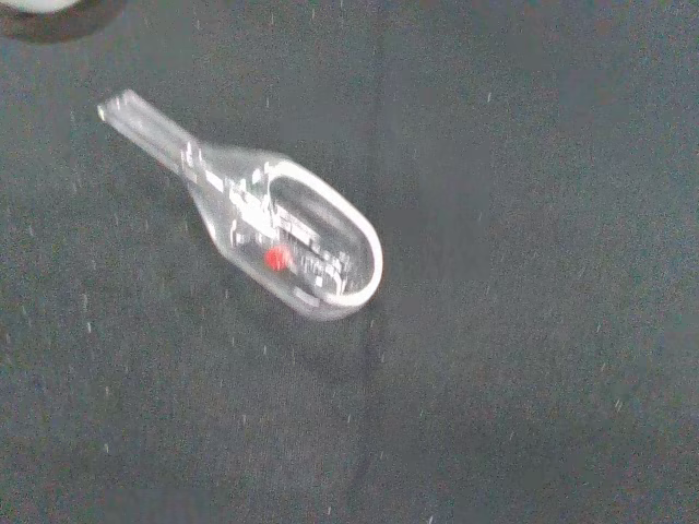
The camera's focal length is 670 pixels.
Let me check the distance from the point at x=160, y=69 to the point at x=289, y=92. Measure in m.
=> 0.051
How far back from the lens is the point at x=160, y=69 in m?
=> 0.255
Distance of the point at x=402, y=255 from the lens in m?
=> 0.243
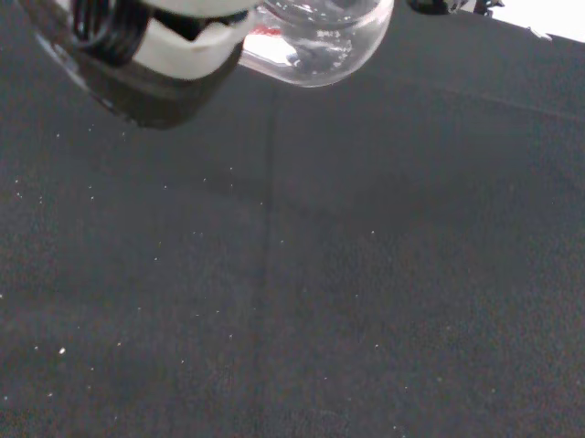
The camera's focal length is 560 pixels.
Let me check the distance from the point at x=85, y=144 to the point at x=161, y=171. Measure in m.
=> 0.040
How far back from the lens is the point at x=85, y=144 in m?
=> 0.277
Distance of the point at x=537, y=94 from the lens in m?
=> 0.521
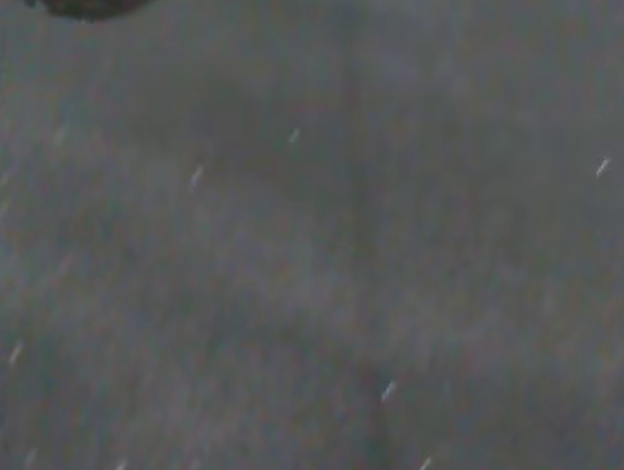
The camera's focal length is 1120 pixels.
Let me check the distance from the point at x=554, y=168 to the point at x=527, y=297. Measure in m.
=> 0.036
How far back from the lens is the point at x=593, y=30 in m?
=> 0.242
Distance of the point at x=527, y=297 from the lens in m?
=> 0.175
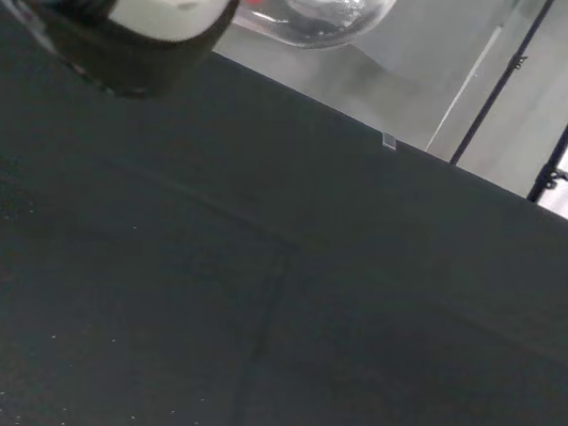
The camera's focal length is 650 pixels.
Let me check the distance from the point at x=257, y=112 to the point at x=49, y=113. Measure in m.
=> 0.233
How far back from the lens is the point at x=257, y=112 in m?
=> 0.696
Distance of the point at x=508, y=117 from the lens in m?
=> 2.015
